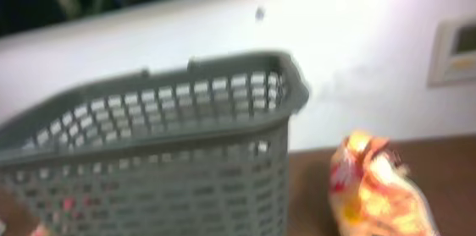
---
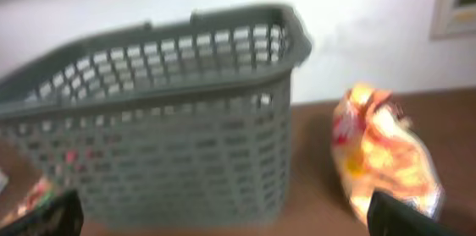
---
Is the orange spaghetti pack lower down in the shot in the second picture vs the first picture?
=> no
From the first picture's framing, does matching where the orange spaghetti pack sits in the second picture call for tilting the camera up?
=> no
